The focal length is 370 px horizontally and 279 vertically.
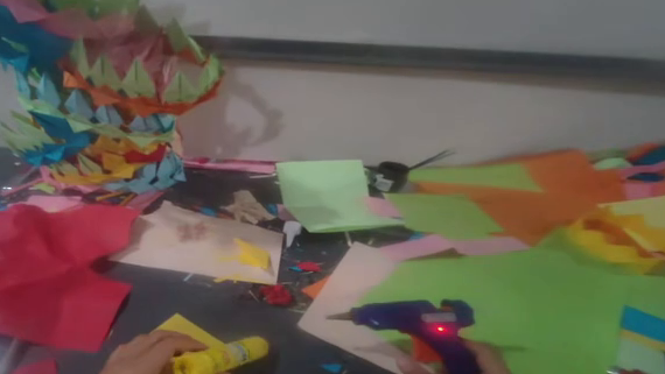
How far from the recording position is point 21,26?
28.3 cm

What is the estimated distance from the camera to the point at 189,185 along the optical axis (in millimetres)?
595

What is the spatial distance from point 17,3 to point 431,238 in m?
0.580

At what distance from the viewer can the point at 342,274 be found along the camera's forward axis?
1.494ft

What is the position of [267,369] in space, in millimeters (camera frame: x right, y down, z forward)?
(-54, 219, 305)

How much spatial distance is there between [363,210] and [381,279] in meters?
0.177

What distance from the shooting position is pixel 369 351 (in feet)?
1.158

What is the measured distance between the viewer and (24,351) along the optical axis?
9.75 inches

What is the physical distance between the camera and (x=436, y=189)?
0.721 metres

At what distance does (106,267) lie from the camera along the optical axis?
0.362 metres

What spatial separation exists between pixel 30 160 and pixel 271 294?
1.314 feet

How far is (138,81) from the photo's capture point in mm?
343

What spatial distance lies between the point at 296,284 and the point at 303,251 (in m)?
0.075

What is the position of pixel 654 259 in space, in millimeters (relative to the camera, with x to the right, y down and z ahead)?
(397, 134, 607)

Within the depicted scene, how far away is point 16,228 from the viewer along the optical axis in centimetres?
33.6

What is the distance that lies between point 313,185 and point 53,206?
40.6 centimetres

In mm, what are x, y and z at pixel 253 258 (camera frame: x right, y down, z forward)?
(-97, 120, 443)

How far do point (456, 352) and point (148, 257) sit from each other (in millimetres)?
335
